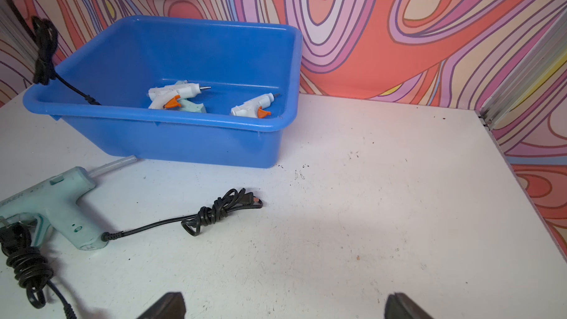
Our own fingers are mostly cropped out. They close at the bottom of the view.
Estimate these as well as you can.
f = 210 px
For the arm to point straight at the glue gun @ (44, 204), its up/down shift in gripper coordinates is 7.5cm down.
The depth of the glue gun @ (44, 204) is 31.5cm.
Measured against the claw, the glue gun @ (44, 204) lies left.
